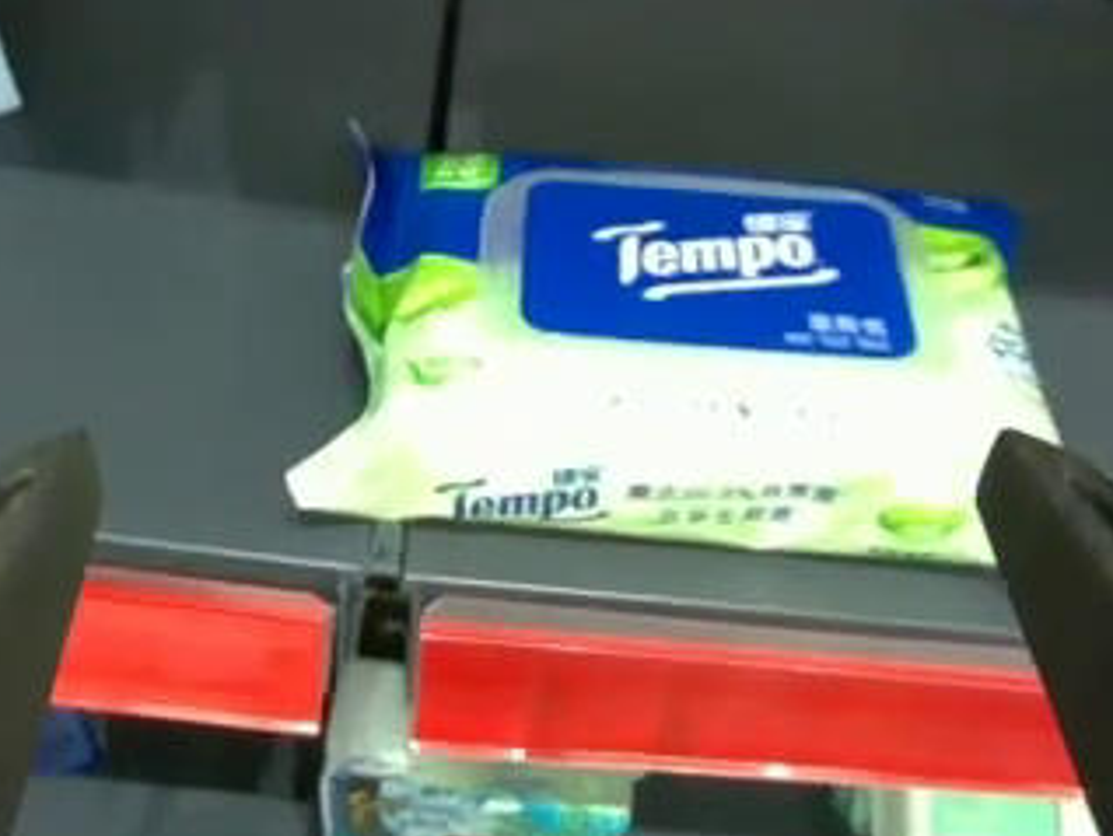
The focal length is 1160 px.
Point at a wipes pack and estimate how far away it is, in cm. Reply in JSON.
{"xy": [694, 355], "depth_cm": 27.8}
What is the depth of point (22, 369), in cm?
32.4
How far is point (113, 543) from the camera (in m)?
0.295
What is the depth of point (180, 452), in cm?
31.2
